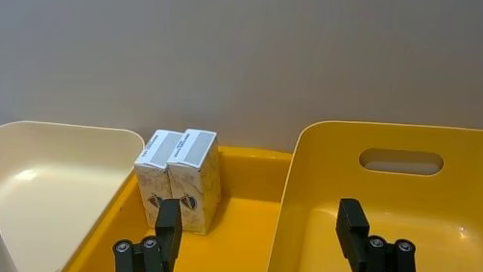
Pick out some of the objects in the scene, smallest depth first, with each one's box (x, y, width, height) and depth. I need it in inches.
1. small white box: [167, 130, 54, 104]; 14.4 in
2. small white box: [134, 130, 48, 97]; 14.9 in

